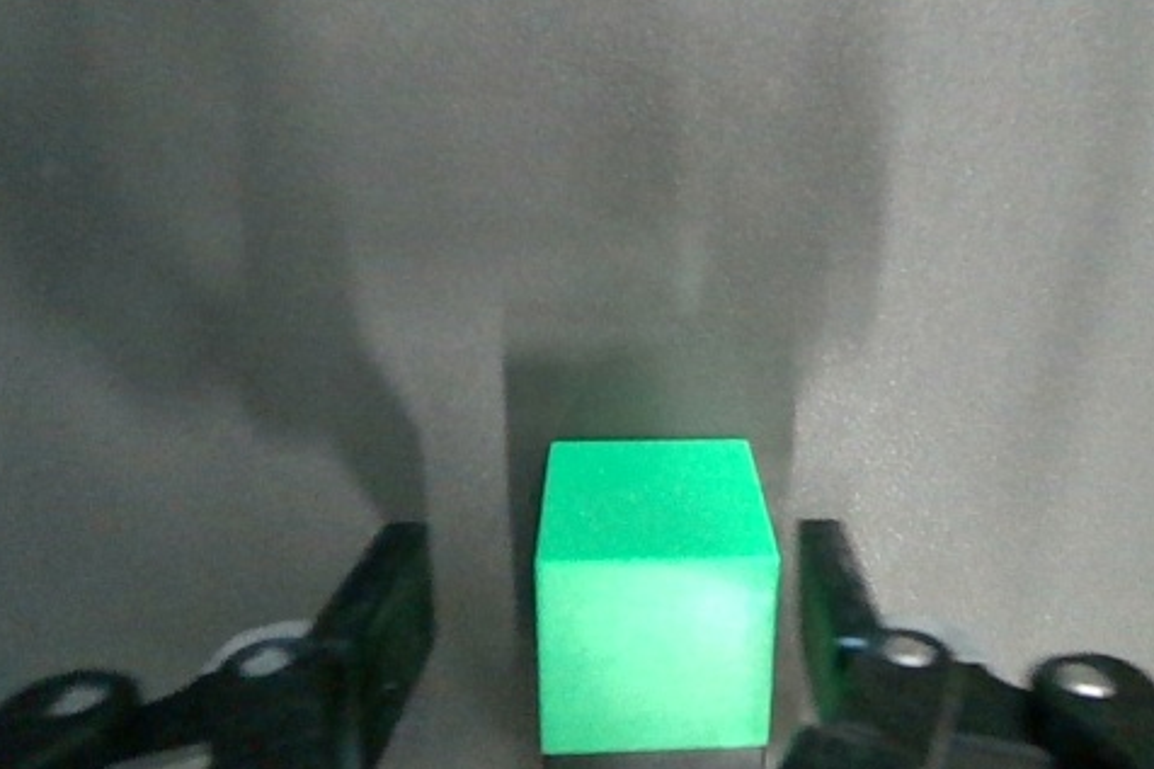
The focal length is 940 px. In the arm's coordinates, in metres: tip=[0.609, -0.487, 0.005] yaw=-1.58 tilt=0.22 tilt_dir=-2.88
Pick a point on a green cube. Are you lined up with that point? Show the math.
Green cube: pixel (658, 556)
Going straight down, the gripper lands at: (615, 606)
Error right in the image ≈ 0.008 m
Error up in the image ≈ 0.027 m
Image right, in the arm's axes = (cos(yaw), sin(yaw)) = (cos(-1.58), sin(-1.58)) = (-0.009, -1.000)
Image up, in the arm's axes = (-sin(yaw), cos(yaw)) = (1.000, -0.009)
Move = error right · image right + error up · image up = 0.008 · (-0.009, -1.000) + 0.027 · (1.000, -0.009) = (0.027, -0.008) m
Goal = tip + move = (0.609, -0.487) + (0.027, -0.008) = (0.636, -0.495) m
Distance to move = √(0.027² + (-0.008)²) = 0.028 m
Lined up (within 0.02 m)? 0.028 ≥ 0.02, so no
